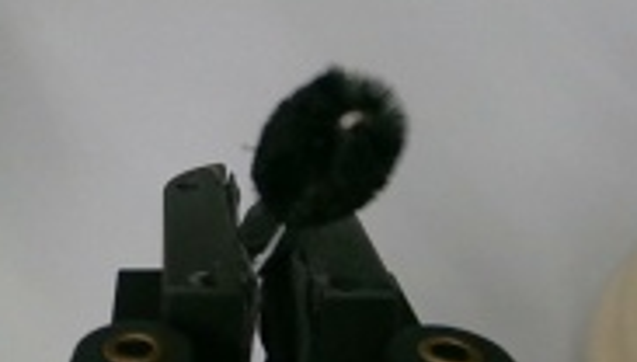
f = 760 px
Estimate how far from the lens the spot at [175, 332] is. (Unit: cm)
7.6 cm

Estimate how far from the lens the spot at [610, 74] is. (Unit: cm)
31.2 cm

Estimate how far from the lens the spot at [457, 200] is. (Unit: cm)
28.9 cm

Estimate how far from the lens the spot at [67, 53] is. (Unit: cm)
33.1 cm

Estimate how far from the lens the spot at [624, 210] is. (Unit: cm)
28.5 cm

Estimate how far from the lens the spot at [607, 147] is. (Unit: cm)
29.7 cm

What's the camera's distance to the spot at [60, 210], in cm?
29.3 cm

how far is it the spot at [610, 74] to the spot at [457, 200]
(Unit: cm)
7.9 cm

